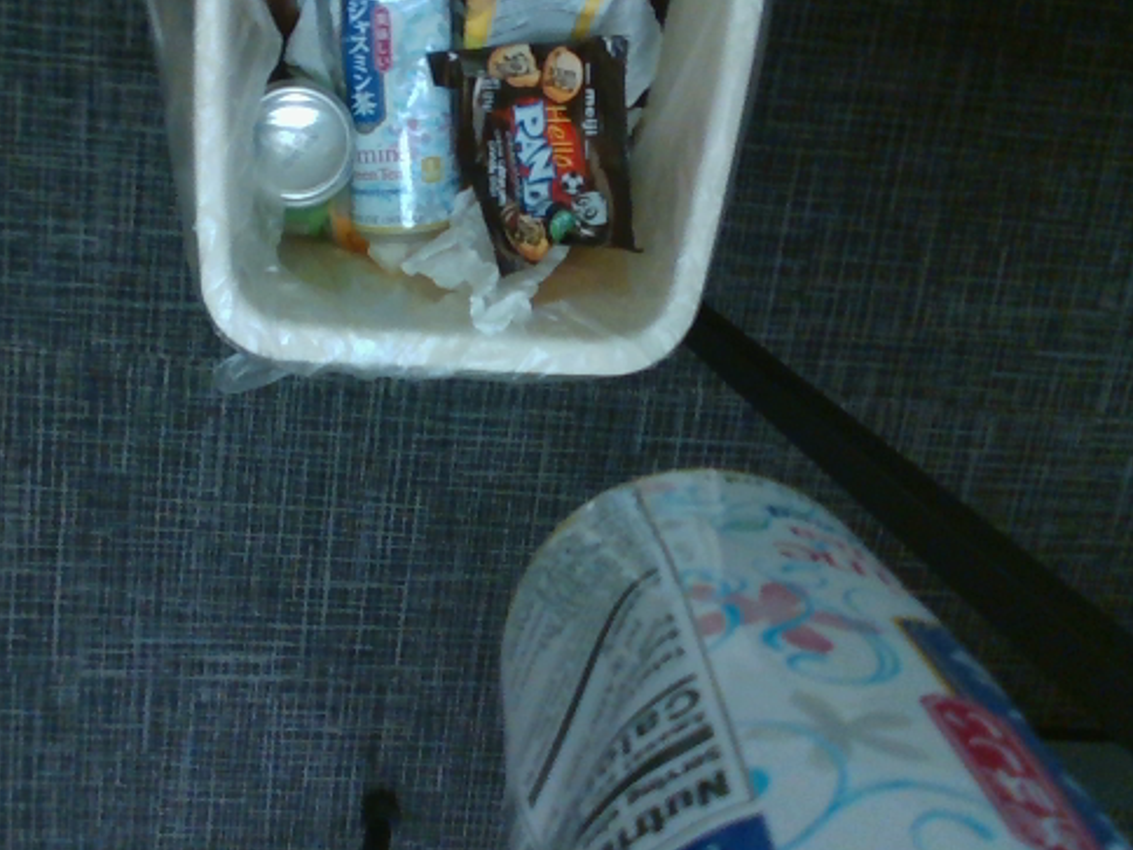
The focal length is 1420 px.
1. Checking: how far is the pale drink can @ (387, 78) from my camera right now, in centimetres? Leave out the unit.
61.8
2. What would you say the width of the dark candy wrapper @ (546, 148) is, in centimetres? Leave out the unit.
8.1
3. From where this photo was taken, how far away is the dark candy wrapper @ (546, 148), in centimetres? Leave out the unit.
62.9
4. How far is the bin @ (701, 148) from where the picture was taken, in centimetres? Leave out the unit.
59.1
